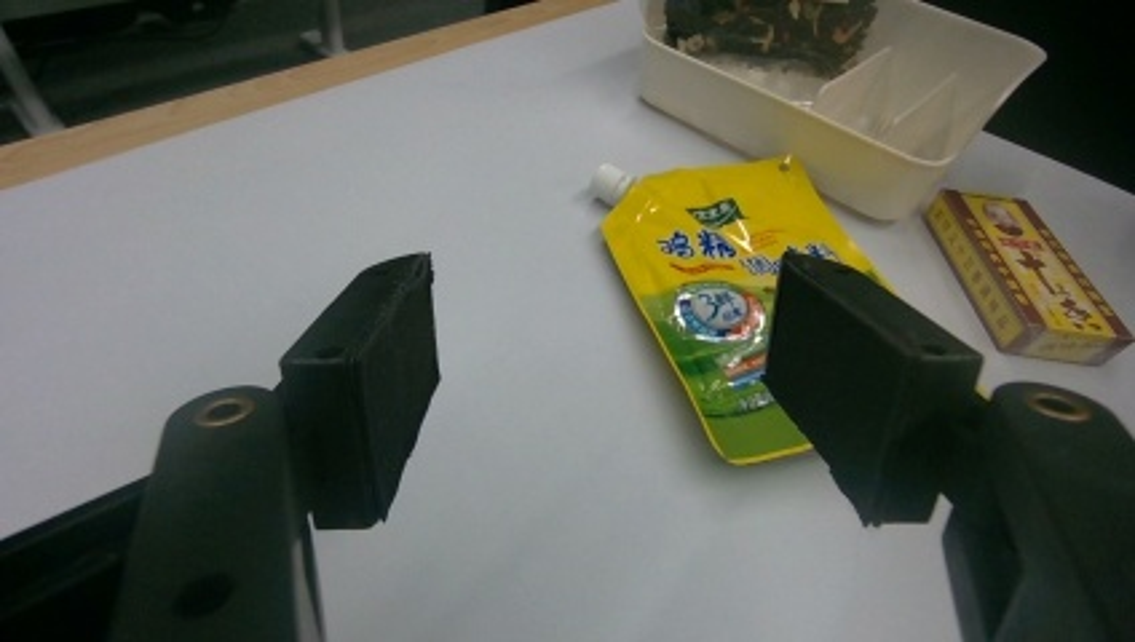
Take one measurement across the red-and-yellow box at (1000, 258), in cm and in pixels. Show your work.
True span ≈ 12.6 cm
Opposite edges: (947, 191), (1085, 365)
Apparent span = √((1085 − 947)² + (365 − 191)²) = 222 px
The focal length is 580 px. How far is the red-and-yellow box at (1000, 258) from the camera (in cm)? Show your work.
Distance = focal length × true span ÷ apparent span = 580 × 12.6 ÷ 222 = 32.9 cm
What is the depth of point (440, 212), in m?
0.326
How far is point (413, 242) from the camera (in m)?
0.307
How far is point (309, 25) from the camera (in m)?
1.915
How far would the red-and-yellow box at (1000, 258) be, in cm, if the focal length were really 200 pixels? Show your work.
Distance = focal length × true span ÷ apparent span = 200 × 12.6 ÷ 222 = 11.4 cm
